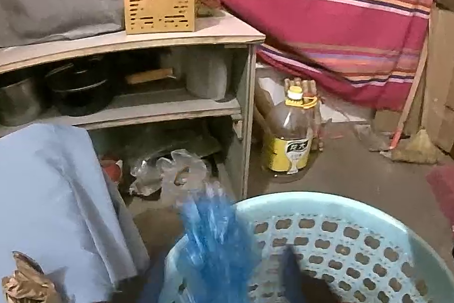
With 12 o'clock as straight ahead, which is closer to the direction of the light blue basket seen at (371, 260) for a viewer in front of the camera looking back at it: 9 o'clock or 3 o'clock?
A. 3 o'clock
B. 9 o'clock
B. 9 o'clock
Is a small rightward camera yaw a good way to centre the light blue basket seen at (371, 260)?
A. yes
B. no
A. yes
